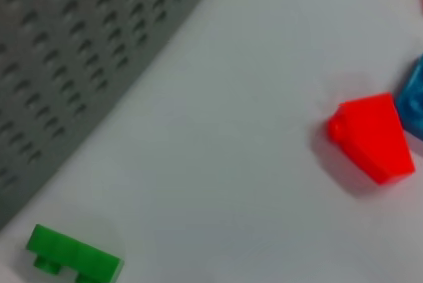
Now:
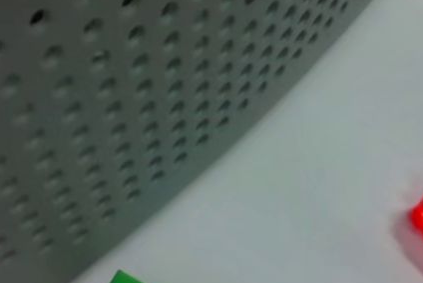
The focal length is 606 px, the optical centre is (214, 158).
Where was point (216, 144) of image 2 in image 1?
[121, 81]
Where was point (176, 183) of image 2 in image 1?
[83, 128]
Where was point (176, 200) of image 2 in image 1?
[90, 137]
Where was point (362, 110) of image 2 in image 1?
[277, 15]
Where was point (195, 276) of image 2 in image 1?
[118, 214]
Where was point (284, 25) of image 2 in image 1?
out of view
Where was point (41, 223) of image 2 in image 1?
out of view
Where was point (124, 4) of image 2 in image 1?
out of view
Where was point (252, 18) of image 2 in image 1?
out of view
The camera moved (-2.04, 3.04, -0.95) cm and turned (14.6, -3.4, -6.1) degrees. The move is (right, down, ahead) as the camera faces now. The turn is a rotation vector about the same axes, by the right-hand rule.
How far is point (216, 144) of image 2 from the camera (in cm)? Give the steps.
Match in image 1: (121, 81)
Lens distortion: small
Without the rotation = (121, 81) rotated by (-14.6, 3.4, 6.1) degrees = (158, 229)
Disparity in y = 229 - 144 = 85 px
Pixels from centre = 229 - 158 = 71 px
Depth = (focal length * move down - pixels from centre * move ahead) / disparity = (606 * 3.04 - 71 * (-0.95)) / 85 = (1842.24 - (-67.45)) / 85 = 1909.69 / 85 = 22.5 cm
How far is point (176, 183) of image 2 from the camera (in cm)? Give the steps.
Match in image 1: (83, 128)
Lens distortion: small
Without the rotation = (83, 128) rotated by (-14.6, 3.4, 6.1) degrees = (114, 271)
Disparity in y = 271 - 183 = 88 px
Pixels from centre = 271 - 158 = 113 px
Depth = (focal length * move down - pixels from centre * move ahead) / disparity = (606 * 3.04 - 113 * (-0.95)) / 88 = (1842.24 - (-107.35)) / 88 = 1949.59 / 88 = 22.2 cm
